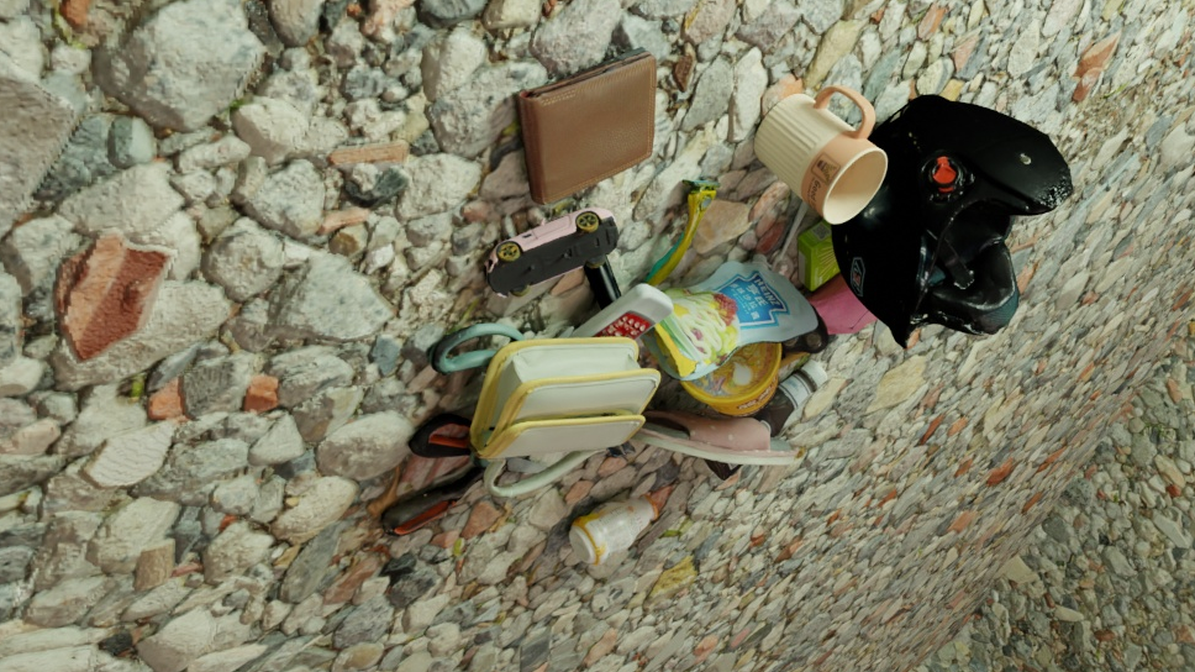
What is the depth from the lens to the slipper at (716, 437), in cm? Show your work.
Opposite edges: (634, 437), (797, 450)
Real size parallel to the image plane ≈ 19.3 cm
Apparent size = sqrt((797 - 634)^2 + (450 - 437)^2) = 164 px
Focal length ≈ 1130 px
Distance = focal length * real size / apparent size = 1130 * 19.3 / 164 = 133.0 cm
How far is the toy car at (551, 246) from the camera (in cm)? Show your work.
Opposite edges: (485, 278), (617, 225)
Real size parallel to the image plane ≈ 12.1 cm
Apparent size = sqrt((617 - 485)^2 + (278 - 225)^2) = 142 px
Distance = focal length * real size / apparent size = 1130 * 12.1 / 142 = 96.3 cm
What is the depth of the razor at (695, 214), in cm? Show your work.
Opposite edges: (703, 179), (659, 284)
Real size parallel to the image plane ≈ 11.0 cm
Apparent size = sqrt((703 - 659)^2 + (284 - 179)^2) = 114 px
Distance = focal length * real size / apparent size = 1130 * 11.0 / 114 = 109.0 cm
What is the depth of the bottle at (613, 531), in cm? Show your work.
Opposite edges: (573, 550), (653, 505)
Real size parallel to the image plane ≈ 11.3 cm
Apparent size = sqrt((653 - 573)^2 + (550 - 505)^2) = 92 px
Distance = focal length * real size / apparent size = 1130 * 11.3 / 92 = 138.8 cm
